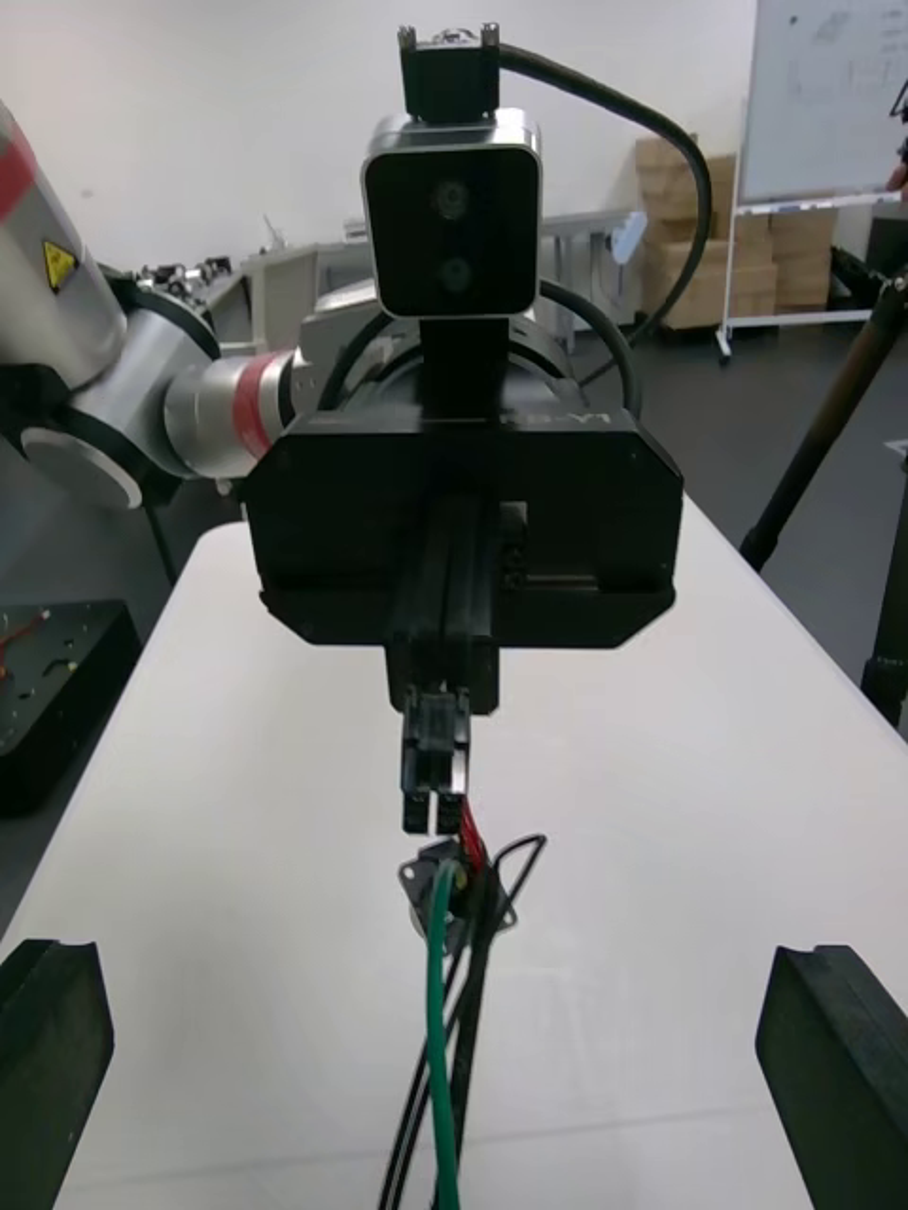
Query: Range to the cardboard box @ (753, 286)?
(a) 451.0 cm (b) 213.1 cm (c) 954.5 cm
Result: a
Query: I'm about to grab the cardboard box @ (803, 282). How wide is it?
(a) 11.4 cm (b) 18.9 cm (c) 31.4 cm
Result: c
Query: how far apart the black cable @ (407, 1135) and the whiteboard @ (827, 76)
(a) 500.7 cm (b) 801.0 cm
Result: a
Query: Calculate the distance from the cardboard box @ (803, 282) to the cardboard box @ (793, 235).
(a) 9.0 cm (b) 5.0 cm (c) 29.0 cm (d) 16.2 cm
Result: c
